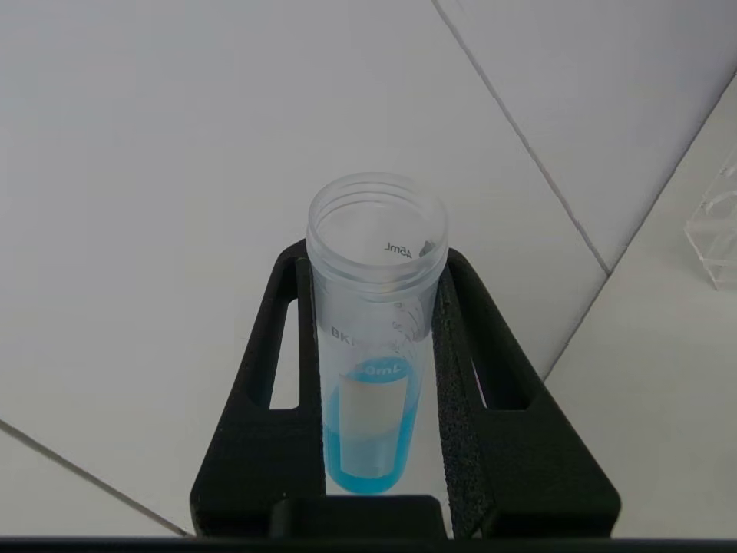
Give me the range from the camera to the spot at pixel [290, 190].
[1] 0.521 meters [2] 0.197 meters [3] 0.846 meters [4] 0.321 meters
4
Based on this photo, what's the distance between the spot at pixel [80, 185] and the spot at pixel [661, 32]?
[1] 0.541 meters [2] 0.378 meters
1
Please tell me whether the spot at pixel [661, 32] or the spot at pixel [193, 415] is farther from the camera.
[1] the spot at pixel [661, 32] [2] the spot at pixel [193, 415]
1
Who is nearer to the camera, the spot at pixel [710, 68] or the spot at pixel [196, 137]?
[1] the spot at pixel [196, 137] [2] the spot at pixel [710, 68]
1
